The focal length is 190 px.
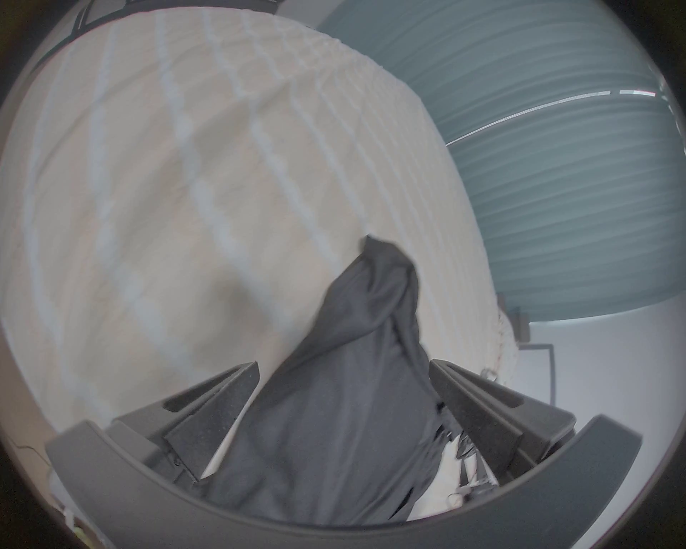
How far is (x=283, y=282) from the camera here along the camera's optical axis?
14.6cm

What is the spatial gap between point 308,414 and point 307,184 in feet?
0.695

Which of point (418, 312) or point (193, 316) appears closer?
point (193, 316)

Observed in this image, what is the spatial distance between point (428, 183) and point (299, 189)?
0.401m

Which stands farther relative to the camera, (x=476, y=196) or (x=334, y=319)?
(x=476, y=196)

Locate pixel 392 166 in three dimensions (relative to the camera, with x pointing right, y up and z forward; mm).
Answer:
(92, 199, 304)

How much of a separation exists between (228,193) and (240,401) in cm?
14.0

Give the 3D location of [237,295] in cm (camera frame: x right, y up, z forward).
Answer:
(-7.5, -1.5, 12.2)

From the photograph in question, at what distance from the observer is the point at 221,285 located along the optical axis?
4.53 inches

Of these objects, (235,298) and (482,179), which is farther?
(482,179)

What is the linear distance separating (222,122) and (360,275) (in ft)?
0.659

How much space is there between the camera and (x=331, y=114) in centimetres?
21.5

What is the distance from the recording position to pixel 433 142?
623 mm

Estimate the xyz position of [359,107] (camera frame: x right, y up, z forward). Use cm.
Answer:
(3.2, 31.2, 27.3)

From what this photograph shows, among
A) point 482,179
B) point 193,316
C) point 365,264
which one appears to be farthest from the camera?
point 482,179

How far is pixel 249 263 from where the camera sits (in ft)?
0.426

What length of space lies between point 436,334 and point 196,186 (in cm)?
39.8

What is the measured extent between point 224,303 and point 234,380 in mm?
64

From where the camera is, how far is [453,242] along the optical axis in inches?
18.71

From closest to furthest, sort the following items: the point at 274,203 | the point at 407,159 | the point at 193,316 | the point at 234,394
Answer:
the point at 234,394
the point at 193,316
the point at 274,203
the point at 407,159

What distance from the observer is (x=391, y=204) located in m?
0.271

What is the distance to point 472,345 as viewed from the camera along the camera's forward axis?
506mm

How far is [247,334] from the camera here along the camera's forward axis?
122mm
